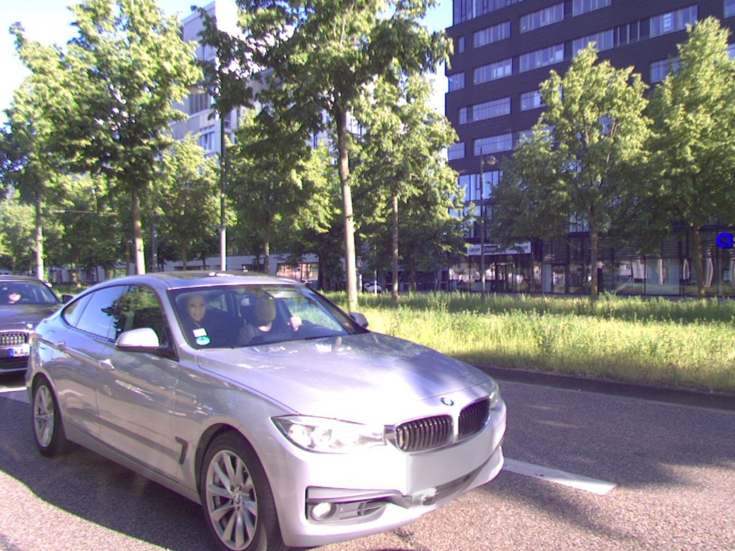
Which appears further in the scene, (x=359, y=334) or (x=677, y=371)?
(x=677, y=371)

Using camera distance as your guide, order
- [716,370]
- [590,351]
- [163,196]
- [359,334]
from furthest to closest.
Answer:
[163,196] > [590,351] > [716,370] > [359,334]

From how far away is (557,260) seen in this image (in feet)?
159

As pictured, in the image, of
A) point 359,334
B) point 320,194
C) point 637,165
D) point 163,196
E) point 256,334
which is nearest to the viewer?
point 359,334

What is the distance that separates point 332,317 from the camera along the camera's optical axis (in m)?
4.85

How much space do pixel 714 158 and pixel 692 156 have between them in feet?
4.39

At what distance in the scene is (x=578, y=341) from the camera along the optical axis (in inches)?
330

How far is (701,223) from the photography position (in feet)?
86.4

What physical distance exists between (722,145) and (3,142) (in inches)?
1196

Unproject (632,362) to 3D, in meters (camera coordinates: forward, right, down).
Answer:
(7.25, 3.36, 1.08)

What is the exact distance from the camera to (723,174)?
25367 millimetres

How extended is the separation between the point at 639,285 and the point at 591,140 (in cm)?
2556

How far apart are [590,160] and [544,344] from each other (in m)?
13.8

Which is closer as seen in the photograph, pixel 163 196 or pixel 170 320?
pixel 170 320

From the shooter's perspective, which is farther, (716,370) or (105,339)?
(716,370)

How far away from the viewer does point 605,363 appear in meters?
7.45

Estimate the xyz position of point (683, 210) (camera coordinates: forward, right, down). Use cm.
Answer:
(3176, 1779, -356)

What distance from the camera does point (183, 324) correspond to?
398cm

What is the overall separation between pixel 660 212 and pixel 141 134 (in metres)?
23.6

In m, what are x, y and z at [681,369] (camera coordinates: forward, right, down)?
(6.85, 3.80, 1.11)

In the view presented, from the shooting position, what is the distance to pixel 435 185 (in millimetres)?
30191

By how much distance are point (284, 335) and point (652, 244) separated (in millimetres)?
28808

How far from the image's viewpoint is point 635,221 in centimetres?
2838
